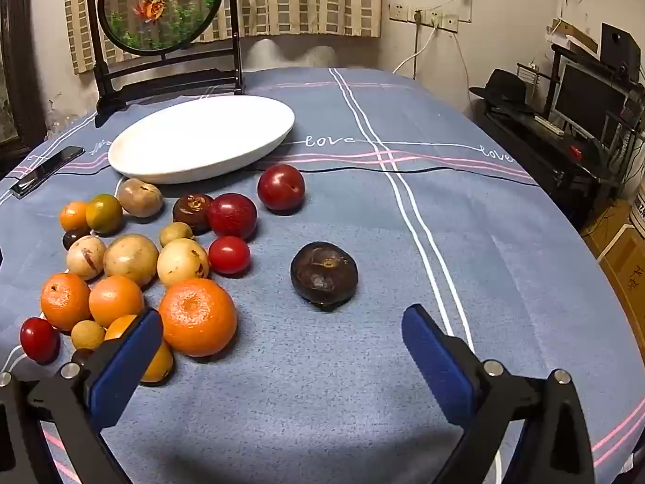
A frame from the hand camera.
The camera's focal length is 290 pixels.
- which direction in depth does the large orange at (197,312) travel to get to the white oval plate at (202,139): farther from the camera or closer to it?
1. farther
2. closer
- 1. farther
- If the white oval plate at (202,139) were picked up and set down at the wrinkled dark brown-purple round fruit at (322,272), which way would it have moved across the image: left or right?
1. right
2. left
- 1. right
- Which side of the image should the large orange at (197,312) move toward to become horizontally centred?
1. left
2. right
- 2. right
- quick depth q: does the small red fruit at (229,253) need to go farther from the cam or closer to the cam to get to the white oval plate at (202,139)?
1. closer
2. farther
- 2. farther
